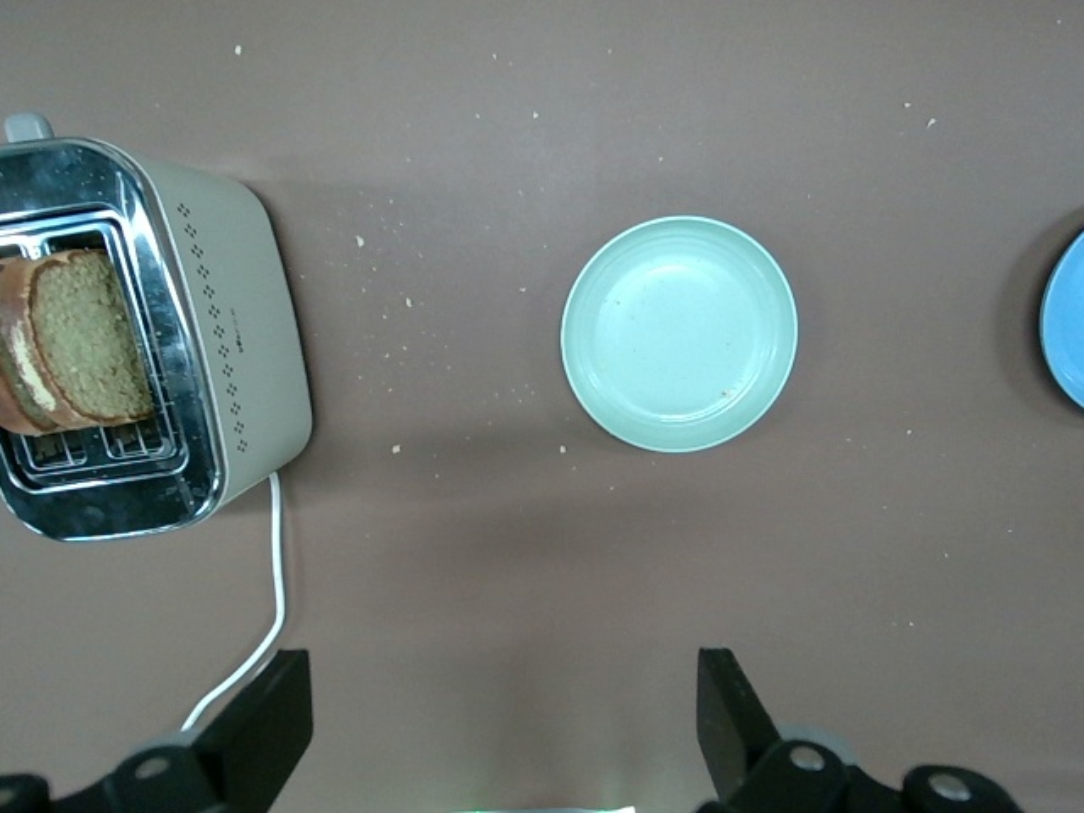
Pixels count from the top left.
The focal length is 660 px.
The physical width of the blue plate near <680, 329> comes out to 7.8 inches.
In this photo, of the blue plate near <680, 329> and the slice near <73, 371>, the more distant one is the blue plate.
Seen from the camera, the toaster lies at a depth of 16.3 inches.
